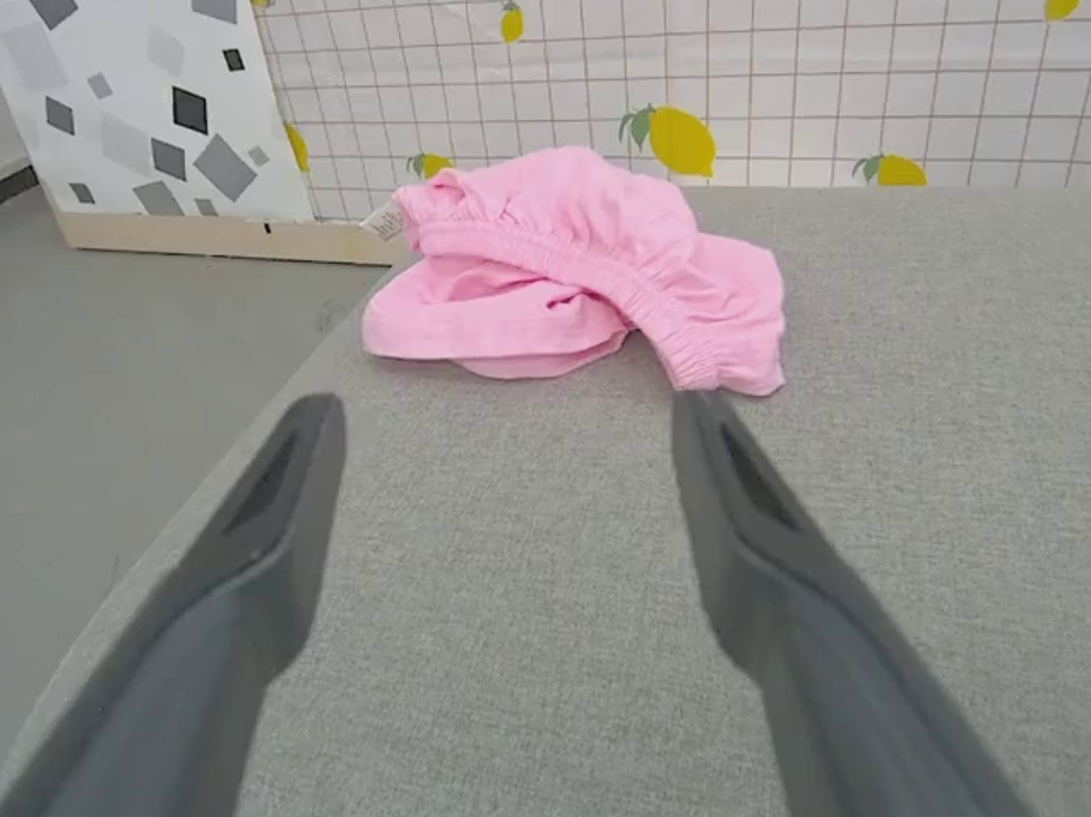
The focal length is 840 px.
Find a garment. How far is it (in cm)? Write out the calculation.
Pixel: (579, 273)
Opposite edges: (416, 254), (782, 279)
Apparent size = sqrt((782 - 416)^2 + (279 - 254)^2) = 367 px
True size ≈ 18.6 cm
Depth = focal length * true size / apparent size = 840 * 18.6 / 367 = 42.6 cm
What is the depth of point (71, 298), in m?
1.474
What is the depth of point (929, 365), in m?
0.357
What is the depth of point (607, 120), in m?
1.077
